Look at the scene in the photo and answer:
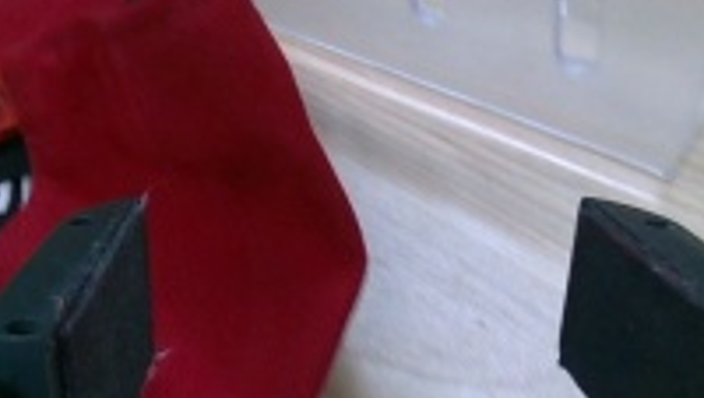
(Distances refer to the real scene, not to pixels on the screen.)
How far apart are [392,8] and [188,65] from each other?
68 mm

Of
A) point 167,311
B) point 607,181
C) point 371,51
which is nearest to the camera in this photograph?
point 167,311

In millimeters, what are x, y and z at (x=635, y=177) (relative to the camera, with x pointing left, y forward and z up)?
(-71, 197, 5)

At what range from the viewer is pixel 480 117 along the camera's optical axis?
0.213 metres

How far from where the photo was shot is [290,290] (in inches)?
6.39

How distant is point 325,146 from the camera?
0.213m

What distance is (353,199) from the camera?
0.202 meters

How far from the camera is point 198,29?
0.157 meters

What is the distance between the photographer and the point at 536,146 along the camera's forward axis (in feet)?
0.674

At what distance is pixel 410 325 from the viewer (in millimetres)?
179

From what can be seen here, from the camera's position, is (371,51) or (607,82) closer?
(607,82)

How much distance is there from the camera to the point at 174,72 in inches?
6.36

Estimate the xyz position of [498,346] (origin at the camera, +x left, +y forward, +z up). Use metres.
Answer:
(-0.033, 0.174, -0.034)

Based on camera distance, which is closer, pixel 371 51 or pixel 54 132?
pixel 54 132

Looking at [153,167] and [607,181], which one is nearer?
[153,167]

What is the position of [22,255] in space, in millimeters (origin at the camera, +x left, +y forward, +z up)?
(83, 185, -14)

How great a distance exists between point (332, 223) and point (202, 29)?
0.048 m

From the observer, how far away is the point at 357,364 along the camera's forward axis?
0.175 metres

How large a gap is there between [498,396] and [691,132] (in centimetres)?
7.7

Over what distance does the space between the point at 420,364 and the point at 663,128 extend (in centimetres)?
8.0

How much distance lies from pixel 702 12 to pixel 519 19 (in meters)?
0.041

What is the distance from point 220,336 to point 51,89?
3.05 inches

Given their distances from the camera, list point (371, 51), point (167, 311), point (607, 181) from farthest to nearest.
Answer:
point (371, 51) > point (607, 181) > point (167, 311)
